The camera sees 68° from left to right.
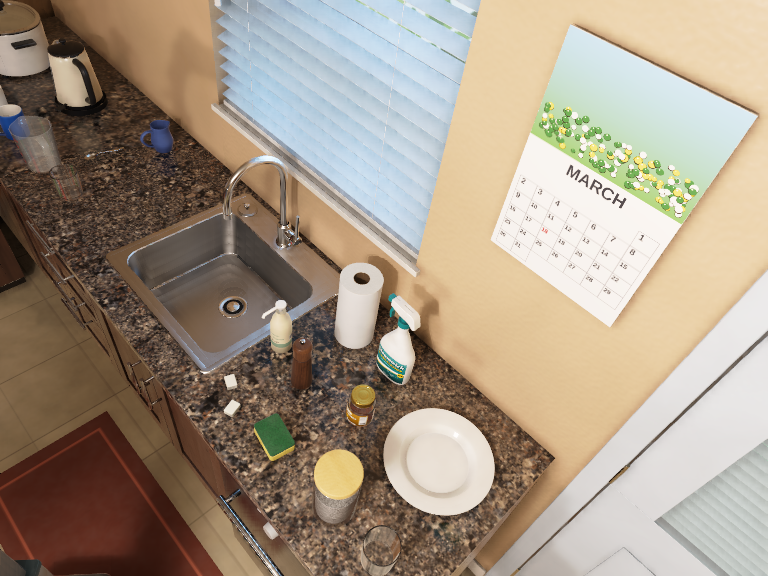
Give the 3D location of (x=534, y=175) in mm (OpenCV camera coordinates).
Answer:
(279, -209, 1046)

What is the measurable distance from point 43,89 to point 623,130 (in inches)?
86.34

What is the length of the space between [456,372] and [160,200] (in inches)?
43.73

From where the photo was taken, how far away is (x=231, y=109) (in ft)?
5.954

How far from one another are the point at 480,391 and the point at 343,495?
55.0 centimetres

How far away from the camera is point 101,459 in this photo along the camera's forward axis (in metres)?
2.174

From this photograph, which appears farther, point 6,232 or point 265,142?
point 6,232

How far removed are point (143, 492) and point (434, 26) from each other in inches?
75.08

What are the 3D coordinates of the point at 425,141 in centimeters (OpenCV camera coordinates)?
(9.4, -33.0, 127.1)

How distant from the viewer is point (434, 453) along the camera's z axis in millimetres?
1379

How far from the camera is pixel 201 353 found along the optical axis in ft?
4.875

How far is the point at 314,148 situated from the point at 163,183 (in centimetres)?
63.8

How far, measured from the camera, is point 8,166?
6.130 ft

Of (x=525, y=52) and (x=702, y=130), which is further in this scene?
(x=525, y=52)

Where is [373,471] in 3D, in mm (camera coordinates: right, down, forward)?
(-25, 434, 1335)

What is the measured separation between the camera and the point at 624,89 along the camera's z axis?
0.853 metres

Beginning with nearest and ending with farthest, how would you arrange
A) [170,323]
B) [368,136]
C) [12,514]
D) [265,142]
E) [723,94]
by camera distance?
1. [723,94]
2. [368,136]
3. [170,323]
4. [265,142]
5. [12,514]

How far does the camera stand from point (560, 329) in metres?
1.200

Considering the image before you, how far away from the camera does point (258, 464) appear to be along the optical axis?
1.311m

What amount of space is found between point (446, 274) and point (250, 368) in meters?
0.566

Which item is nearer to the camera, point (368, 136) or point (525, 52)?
point (525, 52)

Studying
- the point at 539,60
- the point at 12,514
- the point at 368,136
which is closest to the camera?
the point at 539,60

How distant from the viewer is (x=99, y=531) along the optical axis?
2006 millimetres
